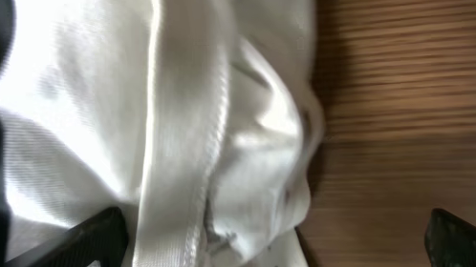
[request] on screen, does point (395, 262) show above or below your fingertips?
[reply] below
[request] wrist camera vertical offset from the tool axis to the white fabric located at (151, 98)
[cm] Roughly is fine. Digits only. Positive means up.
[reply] 4
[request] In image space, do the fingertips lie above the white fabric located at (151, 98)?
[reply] no
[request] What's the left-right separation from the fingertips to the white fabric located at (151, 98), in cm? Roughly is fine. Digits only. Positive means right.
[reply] -3
